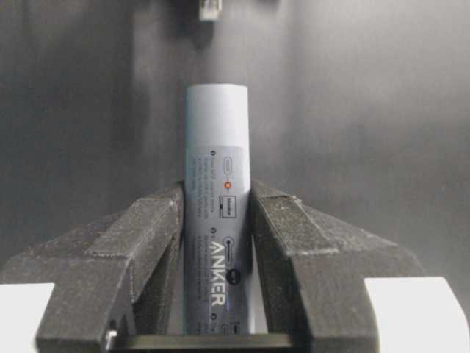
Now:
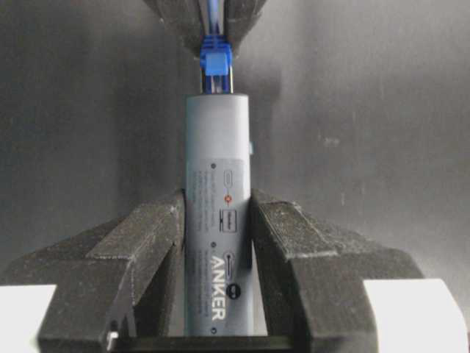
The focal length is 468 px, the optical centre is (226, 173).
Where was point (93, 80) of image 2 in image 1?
out of view
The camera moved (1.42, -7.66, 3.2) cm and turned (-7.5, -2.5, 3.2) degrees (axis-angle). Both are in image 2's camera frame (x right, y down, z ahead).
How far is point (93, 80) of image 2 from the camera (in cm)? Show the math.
In image 1: out of view, so can't triangulate
Depth ≈ 16.6 cm
